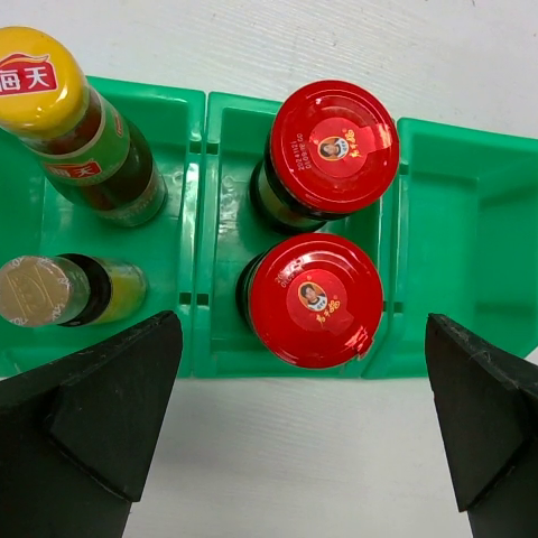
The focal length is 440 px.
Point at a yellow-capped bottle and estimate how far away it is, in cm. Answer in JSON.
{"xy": [27, 83], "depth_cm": 13.5}
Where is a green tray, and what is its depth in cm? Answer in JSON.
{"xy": [455, 238], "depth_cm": 37.8}
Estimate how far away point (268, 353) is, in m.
0.297
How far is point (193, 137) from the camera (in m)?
0.257
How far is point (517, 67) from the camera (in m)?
0.401
